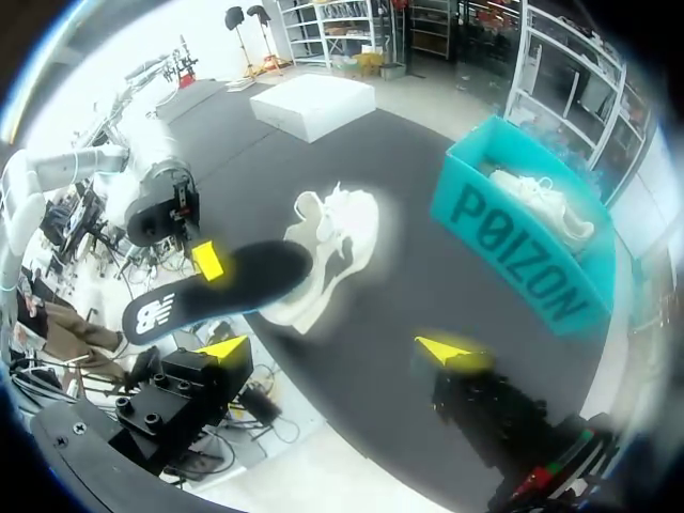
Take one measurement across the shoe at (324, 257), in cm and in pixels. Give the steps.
Real size ≈ 24.9 cm
Edge pixels: (300, 332), (346, 191)
Size in the image = sqrt((346 - 300)^2 + (332 - 191)^2) = 148 px
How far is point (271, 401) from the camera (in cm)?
85.2
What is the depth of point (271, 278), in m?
0.255
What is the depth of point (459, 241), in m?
0.396
